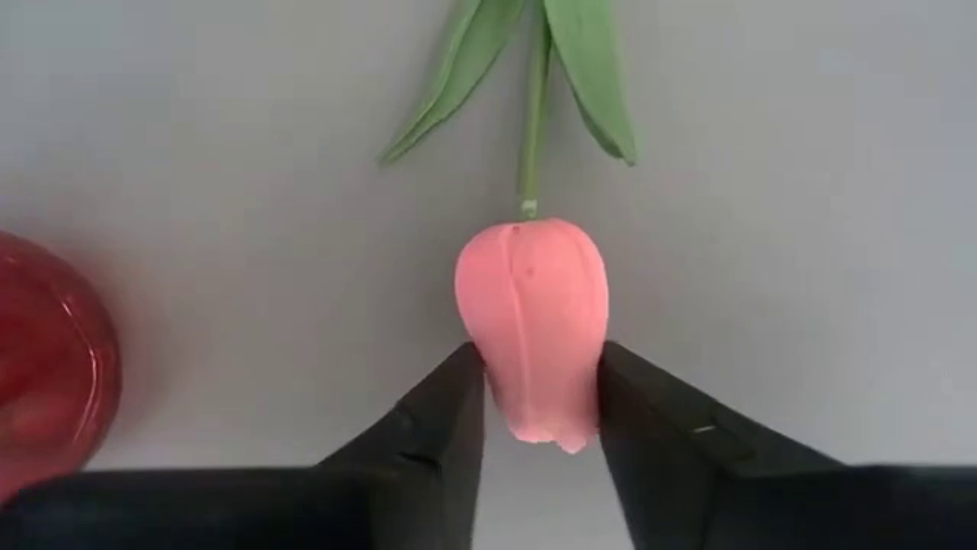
### Estimate the camera's range to the pink tulip @ (530, 277).
The depth is 8.8 cm.

### Estimate the camera's range to the green stem @ (541, 51).
The depth is 11.0 cm.

### Estimate the camera's range to the red vase @ (58, 349).
The depth is 10.1 cm.

### Estimate the camera's range to the leaf @ (477, 25).
The depth is 10.9 cm.

### If you measured the pink tulip @ (530, 277) with a tape, what would you get along its longest side?
Looks like 4.2 cm.

### Edge to edge, how wide is the pink tulip @ (530, 277)?
Around 2.4 cm across.

